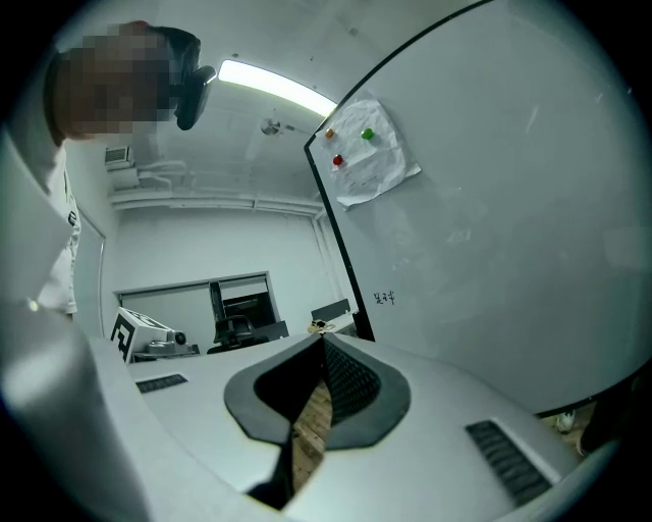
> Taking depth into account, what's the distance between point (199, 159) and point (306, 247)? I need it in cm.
234.1
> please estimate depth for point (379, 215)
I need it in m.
0.314
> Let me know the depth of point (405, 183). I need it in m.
0.263
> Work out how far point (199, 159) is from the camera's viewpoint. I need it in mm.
1724
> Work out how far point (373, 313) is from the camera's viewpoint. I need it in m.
0.344
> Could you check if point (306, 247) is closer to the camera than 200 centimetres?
No
